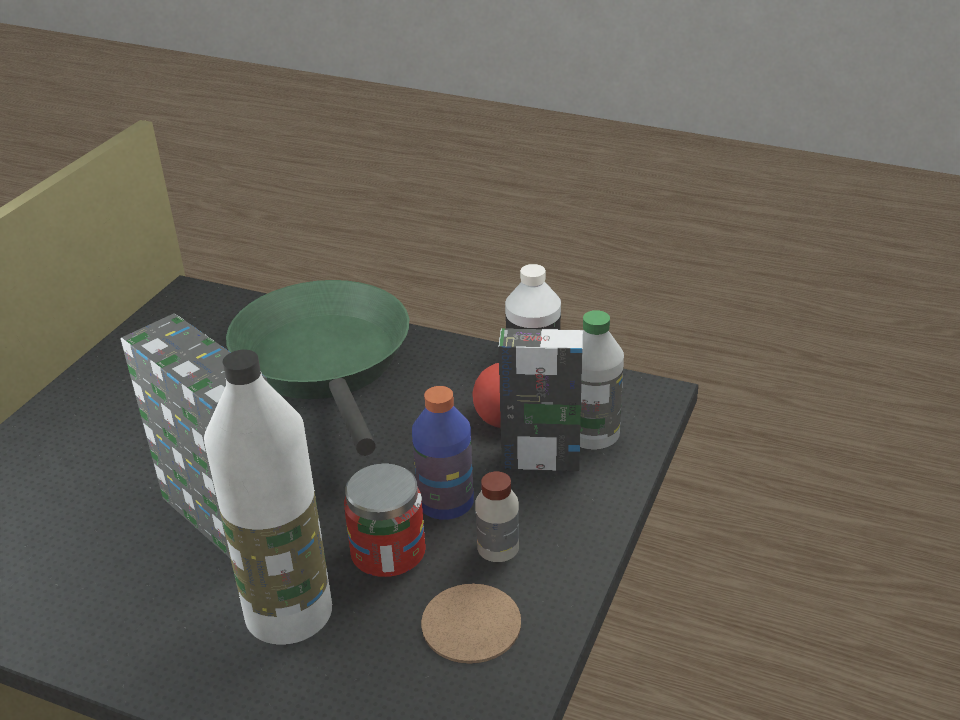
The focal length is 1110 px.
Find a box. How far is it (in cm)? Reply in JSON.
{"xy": [540, 398], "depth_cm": 122.6}
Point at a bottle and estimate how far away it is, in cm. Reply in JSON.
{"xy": [497, 518], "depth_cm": 113.4}
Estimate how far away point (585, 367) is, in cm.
125.1
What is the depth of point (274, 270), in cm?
351.8
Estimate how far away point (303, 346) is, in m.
1.50
